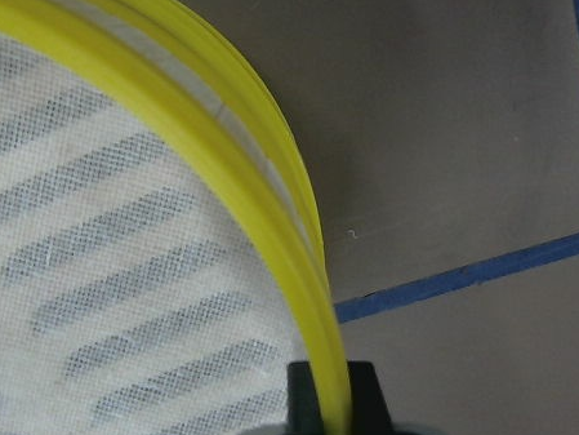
<question>Next, the distance between the spot at (304, 109) and the spot at (40, 324). (in centimetres)</question>
<answer>about 13.0cm</answer>
<question>Next, the distance between the spot at (117, 425) and the spot at (168, 112). (in centimetres)</question>
<answer>about 10.1cm</answer>
<question>Next, the distance between the spot at (13, 293) and the spot at (205, 223). (in centimetres)</question>
<answer>about 5.5cm</answer>
<question>Please determine whether the spot at (304, 109) is closer to the camera than the spot at (40, 324). Return a boolean.</question>
<answer>false</answer>
